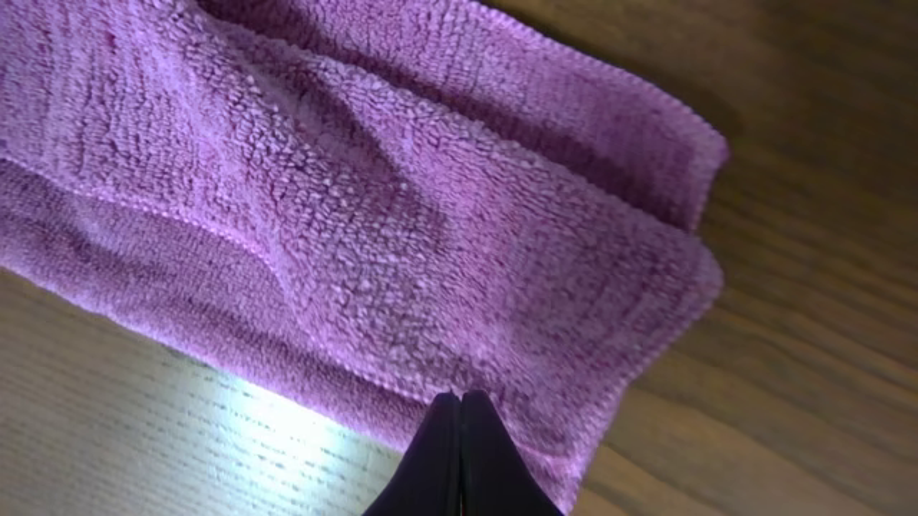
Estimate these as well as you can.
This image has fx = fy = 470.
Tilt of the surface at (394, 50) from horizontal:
2°
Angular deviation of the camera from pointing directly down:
10°
